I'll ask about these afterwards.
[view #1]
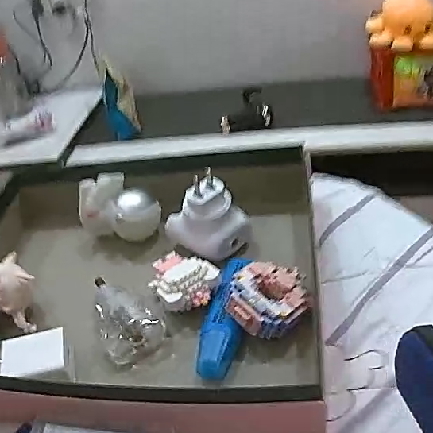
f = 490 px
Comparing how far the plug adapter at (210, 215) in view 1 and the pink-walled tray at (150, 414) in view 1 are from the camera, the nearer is the pink-walled tray.
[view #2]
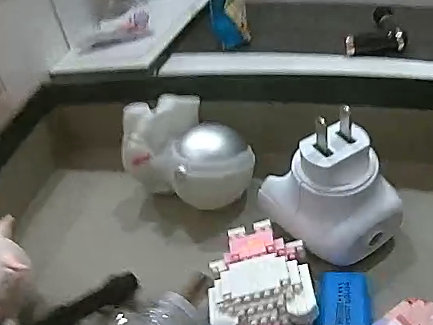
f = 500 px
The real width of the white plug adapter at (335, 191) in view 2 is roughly 5.1 centimetres.
